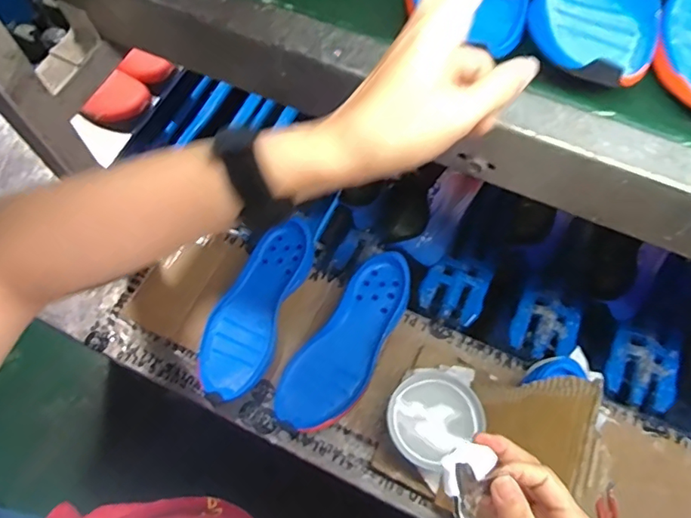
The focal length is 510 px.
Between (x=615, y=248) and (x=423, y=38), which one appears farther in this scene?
(x=615, y=248)

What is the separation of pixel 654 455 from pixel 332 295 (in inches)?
17.95

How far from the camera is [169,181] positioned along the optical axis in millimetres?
276

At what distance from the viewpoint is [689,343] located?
0.896 meters

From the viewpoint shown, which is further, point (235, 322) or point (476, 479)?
point (235, 322)

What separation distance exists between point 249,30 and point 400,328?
1.413 ft

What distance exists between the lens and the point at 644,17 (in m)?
0.417

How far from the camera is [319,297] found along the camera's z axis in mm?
744

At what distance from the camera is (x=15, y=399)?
4.595 ft

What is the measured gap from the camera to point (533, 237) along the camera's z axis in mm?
750

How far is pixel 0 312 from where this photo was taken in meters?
0.276

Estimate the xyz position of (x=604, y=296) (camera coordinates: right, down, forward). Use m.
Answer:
(0.366, 0.053, 0.737)

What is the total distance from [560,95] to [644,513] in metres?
0.523

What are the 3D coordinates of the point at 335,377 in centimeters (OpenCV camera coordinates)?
(-1.3, 15.3, 66.3)

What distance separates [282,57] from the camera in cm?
43.5

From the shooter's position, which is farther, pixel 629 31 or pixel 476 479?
pixel 629 31

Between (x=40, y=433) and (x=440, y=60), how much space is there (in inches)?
61.36

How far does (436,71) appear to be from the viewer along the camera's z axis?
264 millimetres

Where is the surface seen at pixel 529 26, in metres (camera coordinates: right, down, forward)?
(0.142, -0.181, 0.403)

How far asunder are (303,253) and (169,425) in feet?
3.081

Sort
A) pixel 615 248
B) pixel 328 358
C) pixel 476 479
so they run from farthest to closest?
pixel 615 248 → pixel 328 358 → pixel 476 479

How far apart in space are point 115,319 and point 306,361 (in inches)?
11.27

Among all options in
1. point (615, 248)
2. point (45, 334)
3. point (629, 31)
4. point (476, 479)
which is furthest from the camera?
point (45, 334)
